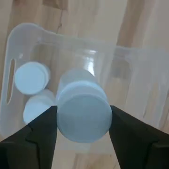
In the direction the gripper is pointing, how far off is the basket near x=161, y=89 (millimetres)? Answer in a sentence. The approach depth from the fingertips to the basket near x=161, y=89 is about 158 millimetres.
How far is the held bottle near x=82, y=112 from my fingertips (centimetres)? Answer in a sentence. The straight-line distance between the gripper tips and the held bottle near x=82, y=112 is 1.6 centimetres.
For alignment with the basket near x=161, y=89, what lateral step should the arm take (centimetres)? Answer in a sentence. Centering the tool tip on the basket near x=161, y=89 calls for a sideways translation of 15.8 centimetres right.
